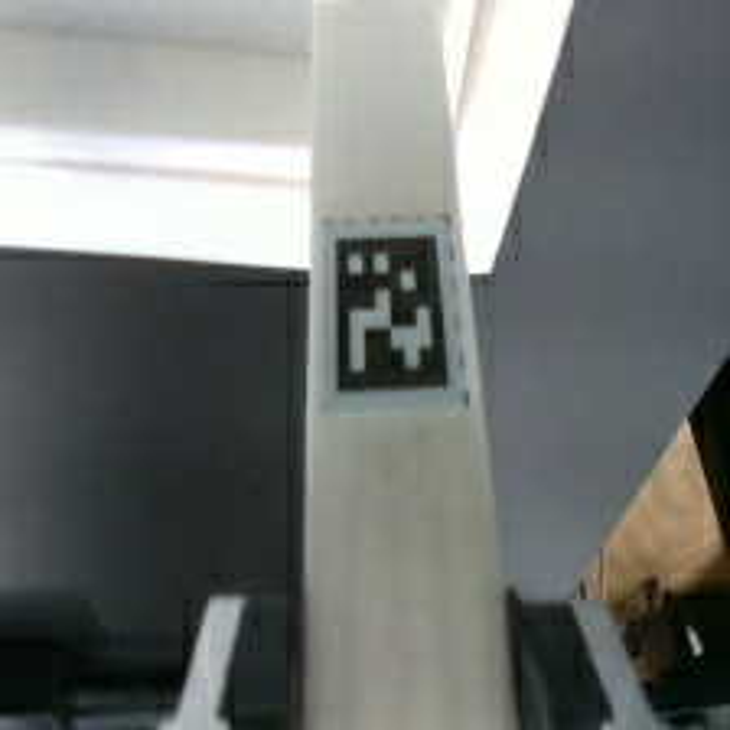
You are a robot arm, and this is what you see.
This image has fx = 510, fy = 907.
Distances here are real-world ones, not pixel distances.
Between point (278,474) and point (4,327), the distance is 137 mm.
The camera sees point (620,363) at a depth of 272 mm.
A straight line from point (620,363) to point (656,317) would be 23 mm long.
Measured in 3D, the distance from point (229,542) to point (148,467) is 67 mm.
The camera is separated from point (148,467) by 285 mm.
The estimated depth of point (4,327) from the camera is 223 mm.
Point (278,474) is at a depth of 299 mm.
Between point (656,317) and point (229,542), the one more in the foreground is point (656,317).
